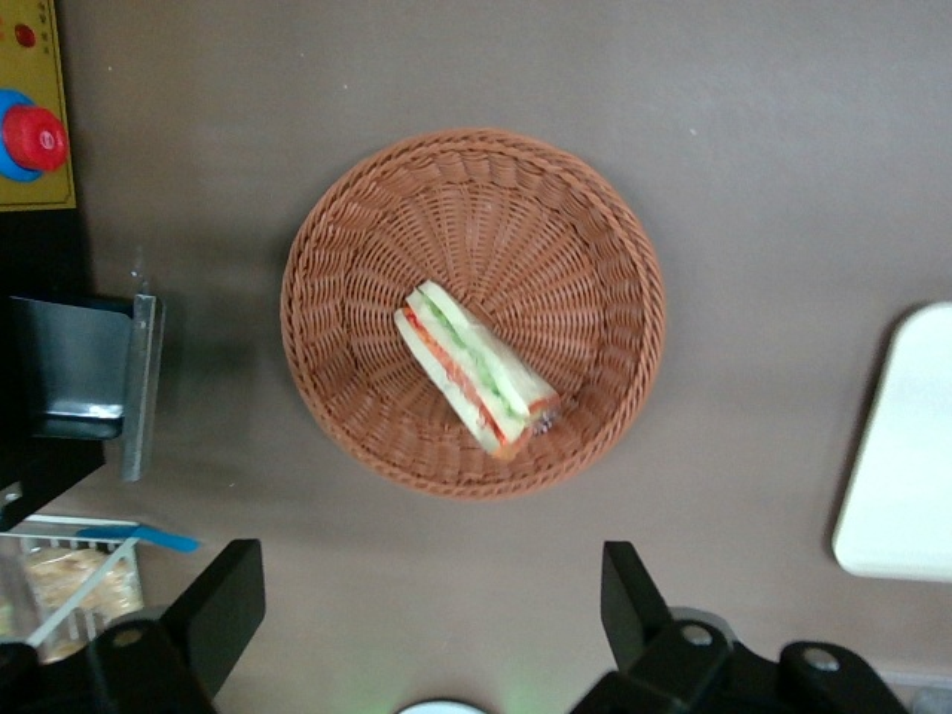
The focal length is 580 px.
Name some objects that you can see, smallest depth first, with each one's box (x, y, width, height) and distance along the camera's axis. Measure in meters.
1. sandwich: [394, 281, 165, 179]; 0.401 m
2. black machine with yellow panel: [0, 0, 103, 530]; 0.431 m
3. brown wicker basket: [281, 129, 384, 369]; 0.452 m
4. white cutting board: [833, 303, 119, 279]; 0.535 m
5. packaged bread: [24, 547, 119, 75]; 0.558 m
6. white wire basket: [0, 515, 144, 147]; 0.569 m

